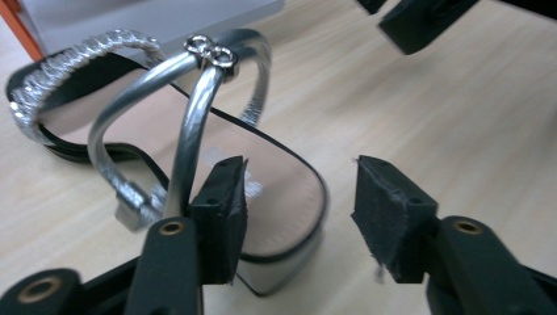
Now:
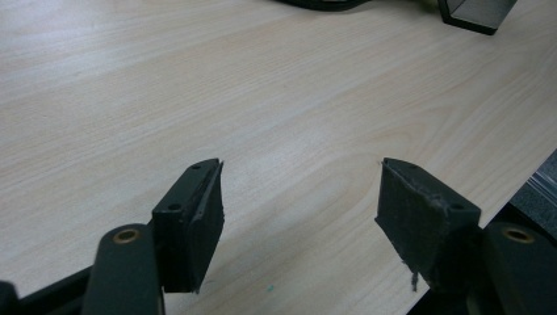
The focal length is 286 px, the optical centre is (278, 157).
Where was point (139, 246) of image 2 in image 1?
on the gripper
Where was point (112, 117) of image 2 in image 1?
out of view
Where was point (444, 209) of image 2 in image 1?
on the gripper
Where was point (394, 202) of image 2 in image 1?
on the gripper
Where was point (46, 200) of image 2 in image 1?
out of view
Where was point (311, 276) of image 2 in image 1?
out of view
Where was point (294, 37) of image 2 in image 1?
hidden
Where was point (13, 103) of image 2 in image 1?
out of view
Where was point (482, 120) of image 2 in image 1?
hidden
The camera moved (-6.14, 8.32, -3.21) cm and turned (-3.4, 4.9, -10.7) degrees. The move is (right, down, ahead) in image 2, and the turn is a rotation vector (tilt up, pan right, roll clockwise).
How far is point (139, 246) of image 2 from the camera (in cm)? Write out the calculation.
Same point in image 1: it moves with the camera, so can't triangulate
Depth by eye ≈ 6.0 cm
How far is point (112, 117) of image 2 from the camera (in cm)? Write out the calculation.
Same point in image 1: out of view, so can't triangulate
Depth by eye ≈ 15.0 cm
